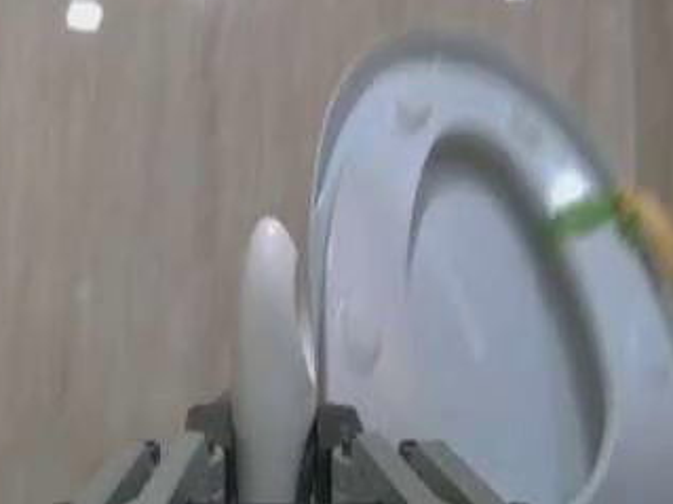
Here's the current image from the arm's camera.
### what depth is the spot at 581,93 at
~46.0 inches

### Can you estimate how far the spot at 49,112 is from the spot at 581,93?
~32.8 inches

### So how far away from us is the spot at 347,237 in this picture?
~25.9 inches

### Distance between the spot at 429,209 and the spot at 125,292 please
~16.0 inches

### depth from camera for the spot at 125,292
~34.9 inches

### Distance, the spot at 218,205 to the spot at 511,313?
~16.0 inches

